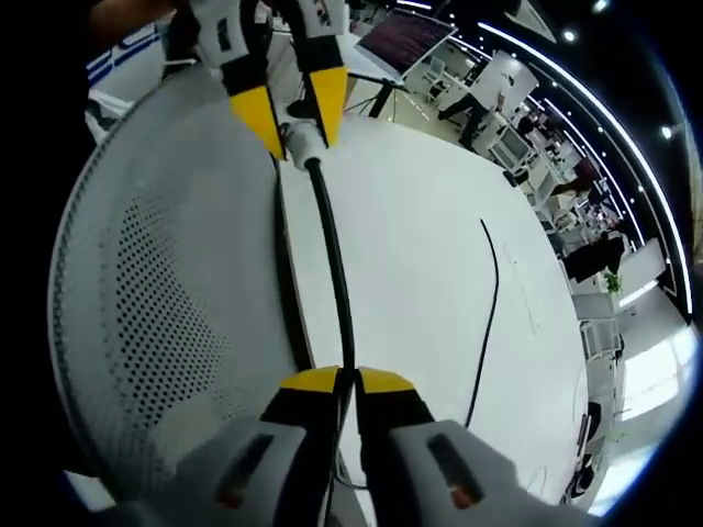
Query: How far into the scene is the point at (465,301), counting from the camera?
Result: 40 centimeters
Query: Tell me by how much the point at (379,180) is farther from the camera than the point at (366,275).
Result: 11 centimeters
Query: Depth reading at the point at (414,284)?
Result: 37 centimeters
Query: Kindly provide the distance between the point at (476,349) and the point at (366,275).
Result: 25 centimeters
